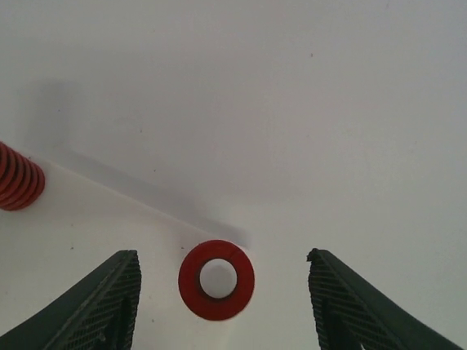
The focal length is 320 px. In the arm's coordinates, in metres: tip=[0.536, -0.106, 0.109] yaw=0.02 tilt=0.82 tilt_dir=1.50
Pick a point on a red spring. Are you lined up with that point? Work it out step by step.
Red spring: pixel (2, 179)
Spot straight below the gripper: (215, 274)
Gap right in the image: about -0.096 m
Gap up in the image: about 0.042 m
Image right, in the arm's axes = (cos(yaw), sin(yaw)) = (cos(0.02), sin(0.02)) = (1.000, 0.020)
Image up, in the arm's axes = (-sin(yaw), cos(yaw)) = (-0.020, 1.000)
Move = gap right * image right + gap up * image up = -0.096 * (1.000, 0.020) + 0.042 * (-0.020, 1.000) = (-0.097, 0.040) m
Target = tip + move = (0.536, -0.106) + (-0.097, 0.040) = (0.439, -0.066) m
Distance to move = sqrt((-0.097)^2 + 0.040^2) = 0.105 m
Lined up (within 0.02 m)? 0.105 >= 0.02, so no
